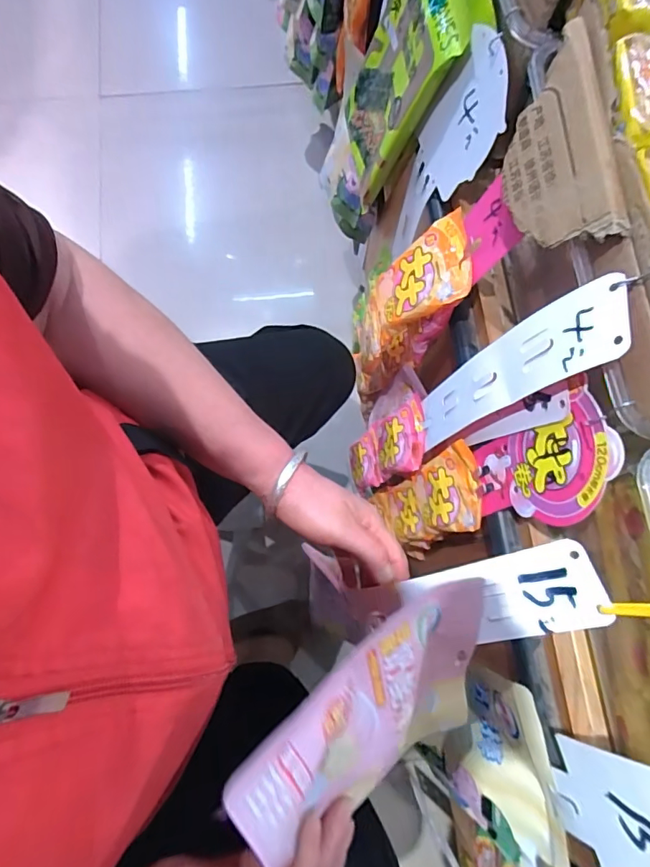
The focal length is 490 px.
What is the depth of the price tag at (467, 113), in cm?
43.6
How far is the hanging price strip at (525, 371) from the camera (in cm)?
39.8
